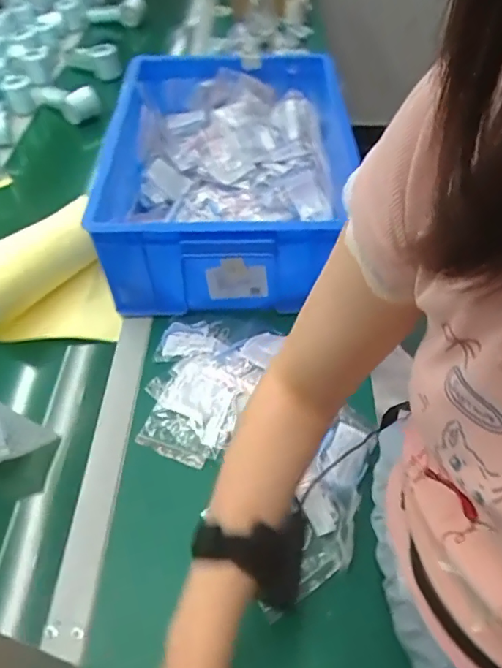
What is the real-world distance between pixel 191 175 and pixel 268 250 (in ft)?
1.033

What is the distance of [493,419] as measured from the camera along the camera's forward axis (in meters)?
0.220

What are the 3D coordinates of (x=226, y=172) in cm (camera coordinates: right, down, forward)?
(-4.1, -26.8, 83.7)

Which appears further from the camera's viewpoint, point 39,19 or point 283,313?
point 39,19

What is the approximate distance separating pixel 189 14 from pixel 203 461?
216.0 centimetres

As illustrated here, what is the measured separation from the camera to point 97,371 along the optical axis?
0.693 m

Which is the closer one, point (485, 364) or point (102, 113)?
point (485, 364)

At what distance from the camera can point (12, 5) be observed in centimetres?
121.4

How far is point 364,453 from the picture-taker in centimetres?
56.8

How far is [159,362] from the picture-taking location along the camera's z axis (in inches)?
26.01

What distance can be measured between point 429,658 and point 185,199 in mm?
674

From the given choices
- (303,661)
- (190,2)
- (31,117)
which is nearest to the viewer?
(303,661)

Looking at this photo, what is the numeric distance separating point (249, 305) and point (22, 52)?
2.867 feet

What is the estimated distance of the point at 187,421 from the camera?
60.0 cm

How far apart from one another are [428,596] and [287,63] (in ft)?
2.891

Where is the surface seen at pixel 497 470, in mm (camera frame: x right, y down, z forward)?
(109, 60, 224)

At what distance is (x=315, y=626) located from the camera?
47.2 cm

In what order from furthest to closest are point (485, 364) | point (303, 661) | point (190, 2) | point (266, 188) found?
point (190, 2) > point (266, 188) > point (303, 661) > point (485, 364)

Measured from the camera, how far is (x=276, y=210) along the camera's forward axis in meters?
0.794

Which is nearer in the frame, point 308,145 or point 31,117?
point 308,145

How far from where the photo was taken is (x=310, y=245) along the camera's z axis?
24.25 inches

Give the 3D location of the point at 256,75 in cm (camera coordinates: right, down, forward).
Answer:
(1.0, -46.8, 91.5)

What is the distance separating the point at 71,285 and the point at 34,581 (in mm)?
392
